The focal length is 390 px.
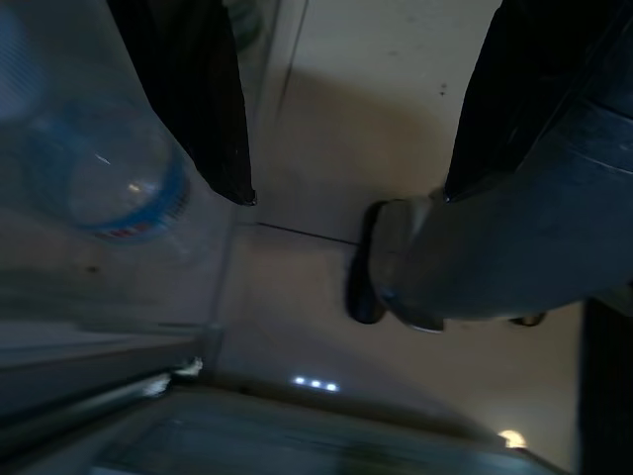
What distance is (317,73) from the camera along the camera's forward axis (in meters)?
0.644

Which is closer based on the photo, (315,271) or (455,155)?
(455,155)

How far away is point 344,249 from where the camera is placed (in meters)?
0.622

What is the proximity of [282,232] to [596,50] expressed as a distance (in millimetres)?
565

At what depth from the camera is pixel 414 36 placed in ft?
2.157

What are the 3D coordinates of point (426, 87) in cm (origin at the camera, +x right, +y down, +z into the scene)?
(18.1, -26.5, 64.9)

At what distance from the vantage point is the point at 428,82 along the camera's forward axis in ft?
2.131

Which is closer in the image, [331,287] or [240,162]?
[240,162]

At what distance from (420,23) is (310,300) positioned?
504 mm

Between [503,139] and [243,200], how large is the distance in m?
0.065

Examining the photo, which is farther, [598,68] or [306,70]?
[306,70]

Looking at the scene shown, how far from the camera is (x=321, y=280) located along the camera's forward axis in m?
0.612

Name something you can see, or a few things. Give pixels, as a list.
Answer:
- bottle [104, 183]

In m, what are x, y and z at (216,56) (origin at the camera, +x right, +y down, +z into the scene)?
(-0.020, -0.038, 0.078)

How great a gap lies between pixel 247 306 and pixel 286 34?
455 millimetres

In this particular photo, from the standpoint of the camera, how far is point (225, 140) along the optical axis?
0.087 m

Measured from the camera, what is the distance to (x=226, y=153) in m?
0.089

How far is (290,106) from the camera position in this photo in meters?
0.631
